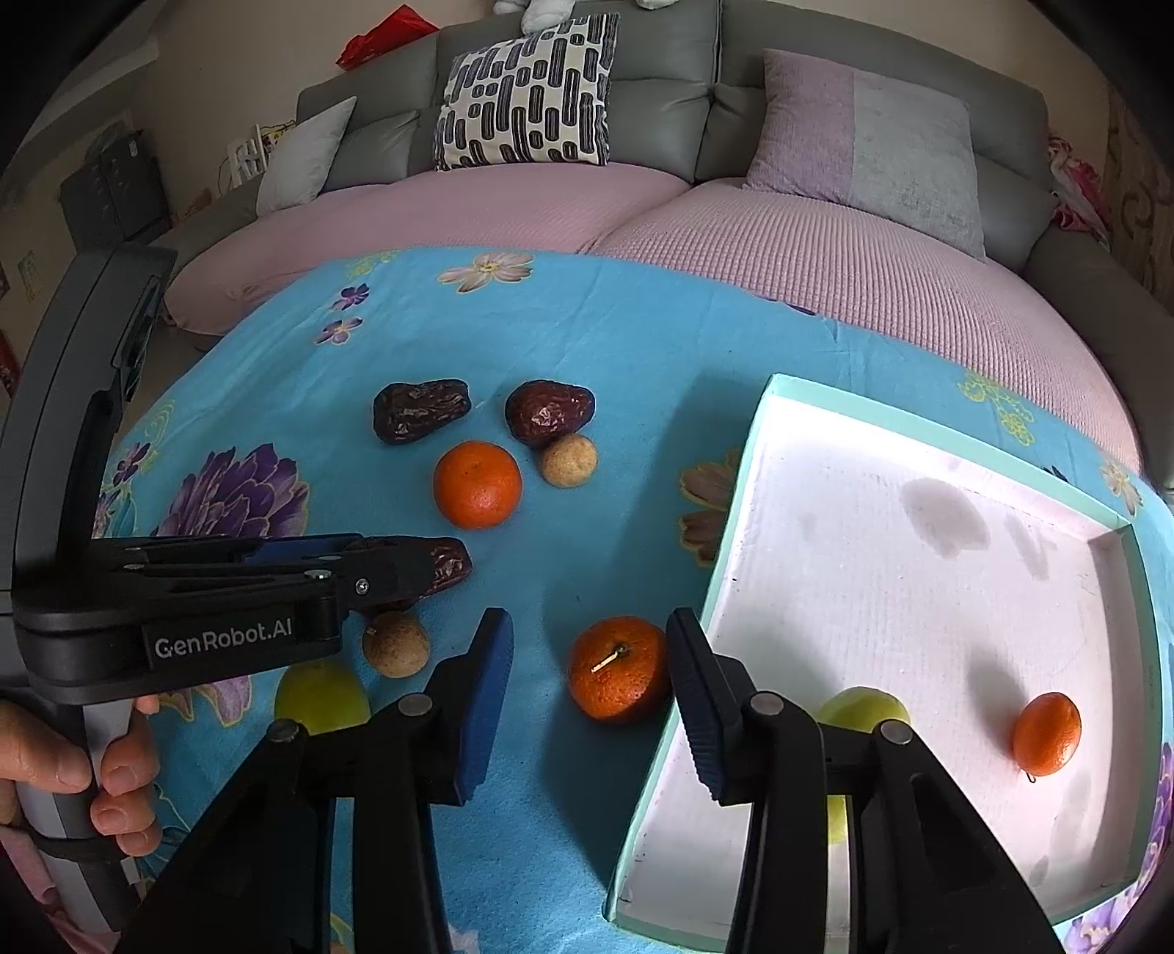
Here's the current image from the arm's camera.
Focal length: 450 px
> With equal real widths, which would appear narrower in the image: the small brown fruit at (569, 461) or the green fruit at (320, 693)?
The small brown fruit.
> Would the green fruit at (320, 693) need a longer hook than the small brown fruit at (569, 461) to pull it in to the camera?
No.
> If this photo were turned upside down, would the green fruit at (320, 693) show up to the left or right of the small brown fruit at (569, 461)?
Right.
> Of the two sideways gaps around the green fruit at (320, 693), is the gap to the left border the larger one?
No.
